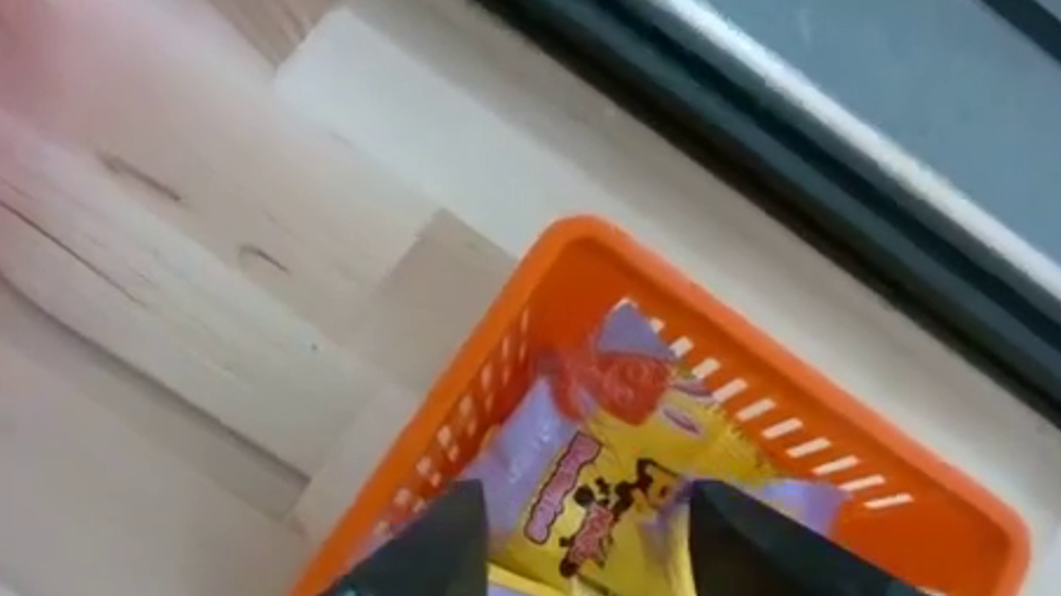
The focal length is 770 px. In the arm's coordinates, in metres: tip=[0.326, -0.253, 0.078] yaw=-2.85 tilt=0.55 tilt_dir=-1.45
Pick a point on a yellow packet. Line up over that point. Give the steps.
Yellow packet: pixel (597, 559)
Where the gripper would land: (567, 524)
Offset right in the image ~ 0.005 m
Offset up in the image ~ -0.007 m
Image right, in the arm's axes = (cos(yaw), sin(yaw)) = (cos(-2.85), sin(-2.85)) = (-0.958, -0.287)
Image up, in the arm's axes = (-sin(yaw), cos(yaw)) = (0.287, -0.958)
Move = offset right * image right + offset up * image up = 0.005 * (-0.958, -0.287) + (-0.007) * (0.287, -0.958) = (-0.007, 0.005) m
Target = tip + move = (0.326, -0.253) + (-0.007, 0.005) = (0.319, -0.248) m
Distance to move = sqrt((-0.007)**2 + 0.005**2) = 0.009 m
Lined up to begin with (within 0.02 m)? 0.009 < 0.02, so yes
